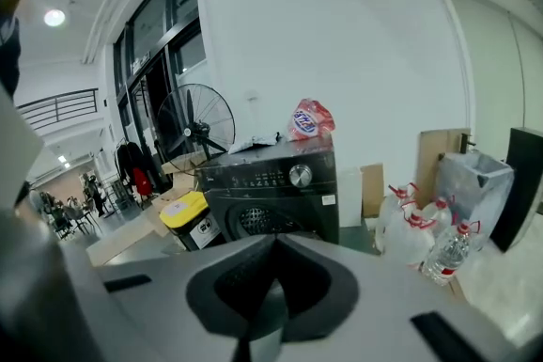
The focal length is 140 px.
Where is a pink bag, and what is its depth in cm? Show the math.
Position in the image: (312, 118)
Endpoints: (290, 119), (333, 119)
Apparent size = 333 − 290 = 43 px
Real size ≈ 20.0 cm
Distance = focal length × real size ÷ apparent size = 140 × 20.0 ÷ 43 = 65.1 cm
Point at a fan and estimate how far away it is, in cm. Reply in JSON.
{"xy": [195, 125], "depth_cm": 108.8}
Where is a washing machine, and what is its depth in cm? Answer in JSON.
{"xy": [271, 179], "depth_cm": 46.0}
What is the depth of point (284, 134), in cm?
72.7
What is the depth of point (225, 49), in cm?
107.7
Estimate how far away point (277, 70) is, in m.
1.03
